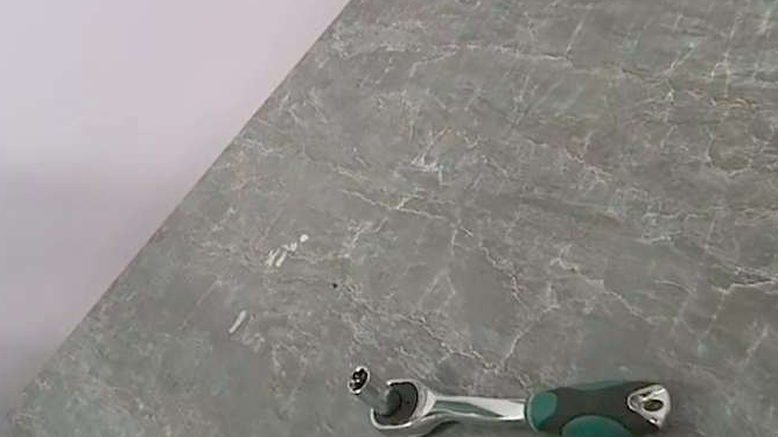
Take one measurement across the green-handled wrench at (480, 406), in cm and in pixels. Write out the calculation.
Actual size ≈ 14.6 cm
Edge pixels: (363, 400), (667, 416)
Size in the image = √((667 − 363)² + (416 − 400)²) = 304 px
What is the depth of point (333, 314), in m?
0.481
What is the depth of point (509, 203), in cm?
44.5
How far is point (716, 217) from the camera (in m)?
0.367
